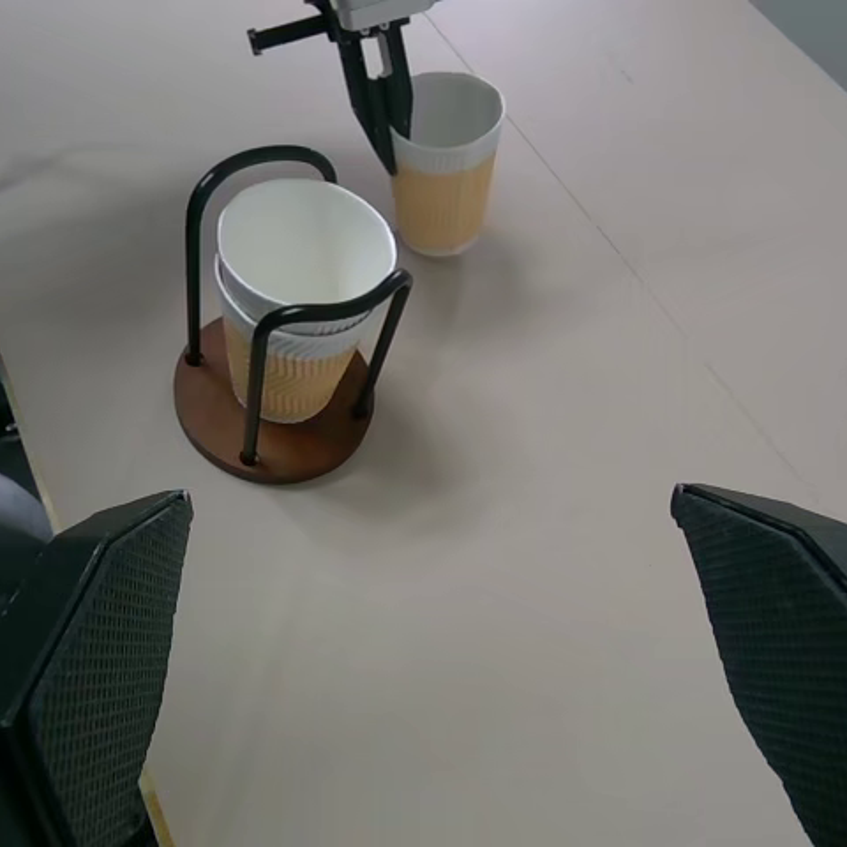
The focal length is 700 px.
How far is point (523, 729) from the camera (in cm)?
31.9
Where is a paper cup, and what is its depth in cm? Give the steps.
Pixel: (447, 157)
Edges: (423, 252), (458, 72)
Apparent span = sqrt((458 - 423)^2 + (252 - 72)^2) = 183 px
True span: about 10.2 cm
Depth = focal length * true span / apparent span = 700 * 10.2 / 183 = 39.0 cm
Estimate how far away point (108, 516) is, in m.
0.09
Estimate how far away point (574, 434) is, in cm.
40.9
